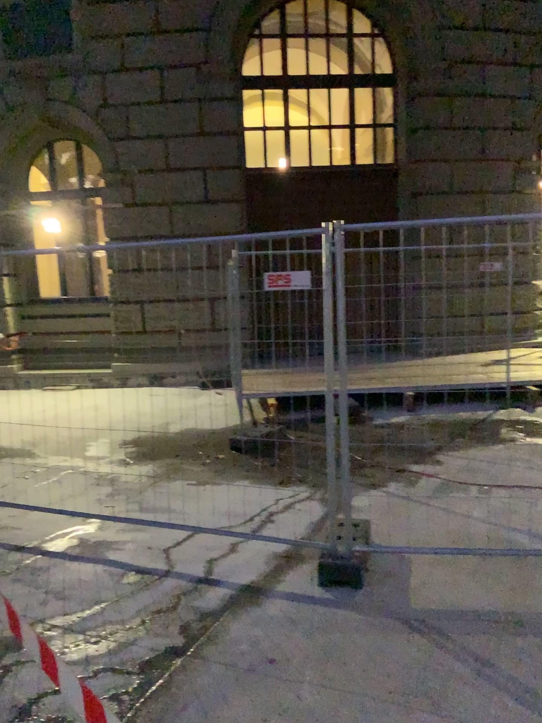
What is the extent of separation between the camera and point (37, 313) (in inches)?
161

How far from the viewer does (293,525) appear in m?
4.09

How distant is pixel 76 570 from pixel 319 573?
1.42m

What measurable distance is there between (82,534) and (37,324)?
4.72 ft

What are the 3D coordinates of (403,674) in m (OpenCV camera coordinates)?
(0.56, 1.34, 2.50)

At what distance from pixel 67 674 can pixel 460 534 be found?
2403mm

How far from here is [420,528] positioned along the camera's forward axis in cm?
388

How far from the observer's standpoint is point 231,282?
3.47m

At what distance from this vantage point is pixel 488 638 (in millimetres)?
2721

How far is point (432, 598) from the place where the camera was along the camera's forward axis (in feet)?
10.1

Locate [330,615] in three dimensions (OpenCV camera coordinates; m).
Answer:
(0.30, 1.29, 2.96)

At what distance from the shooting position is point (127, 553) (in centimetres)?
373

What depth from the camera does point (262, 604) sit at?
3.10m

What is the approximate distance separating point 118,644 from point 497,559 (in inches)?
82.9

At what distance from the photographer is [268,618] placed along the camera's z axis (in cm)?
296

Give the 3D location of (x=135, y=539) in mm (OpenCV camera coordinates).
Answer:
(-879, 1216, 3926)
